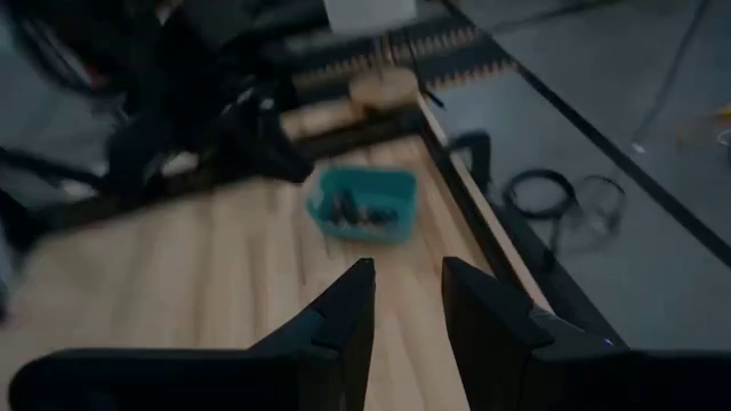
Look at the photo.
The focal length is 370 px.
1. Depth reading at the teal bin? A rough figure will do.
It's roughly 57 cm from the lens.
2. how long the teal bin is? A rough figure will do.
16 cm end to end.
